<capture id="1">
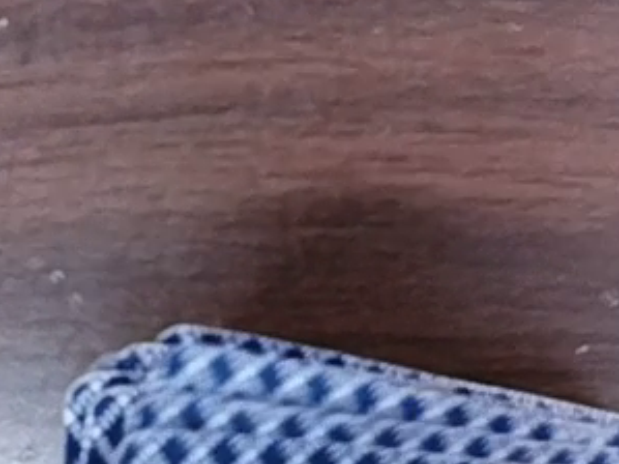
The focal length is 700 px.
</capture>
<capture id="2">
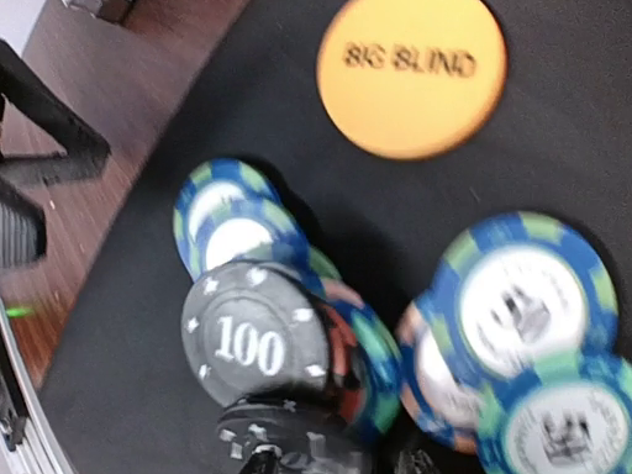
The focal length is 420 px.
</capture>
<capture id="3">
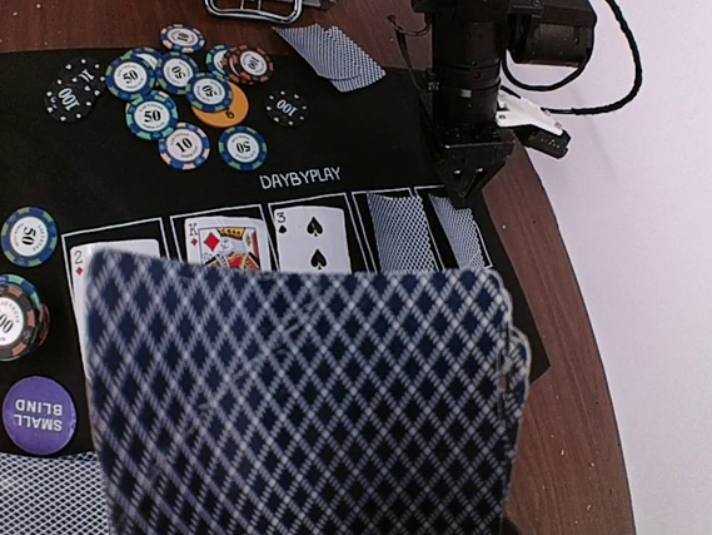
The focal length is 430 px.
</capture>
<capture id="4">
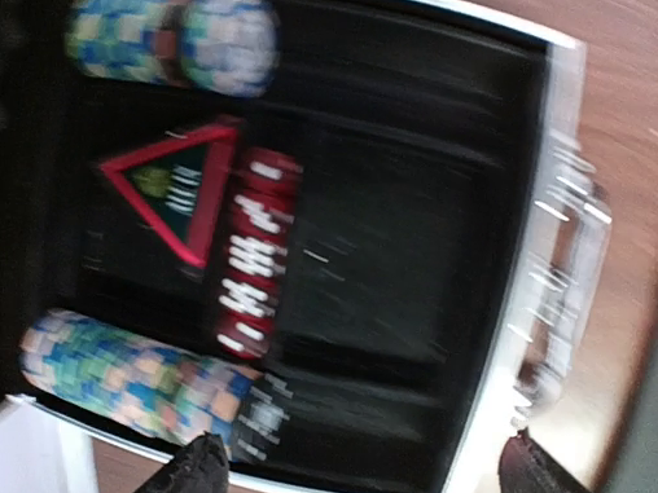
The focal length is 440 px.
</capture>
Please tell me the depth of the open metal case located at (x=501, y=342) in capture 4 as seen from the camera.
The open metal case located at (x=501, y=342) in capture 4 sits about 5.8 inches away.
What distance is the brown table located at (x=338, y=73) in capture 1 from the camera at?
About 3.3 inches.
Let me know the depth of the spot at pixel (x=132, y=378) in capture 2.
The spot at pixel (x=132, y=378) in capture 2 sits about 5.7 inches away.
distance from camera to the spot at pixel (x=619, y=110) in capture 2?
Around 2.8 inches.
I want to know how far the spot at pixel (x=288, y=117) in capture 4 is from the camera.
The camera is 6.4 inches from the spot at pixel (x=288, y=117) in capture 4.
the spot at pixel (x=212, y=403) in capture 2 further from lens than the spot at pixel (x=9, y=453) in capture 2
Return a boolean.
False
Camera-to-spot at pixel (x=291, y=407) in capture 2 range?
That's 3.2 inches.
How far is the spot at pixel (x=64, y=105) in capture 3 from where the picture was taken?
9.4 inches or so.
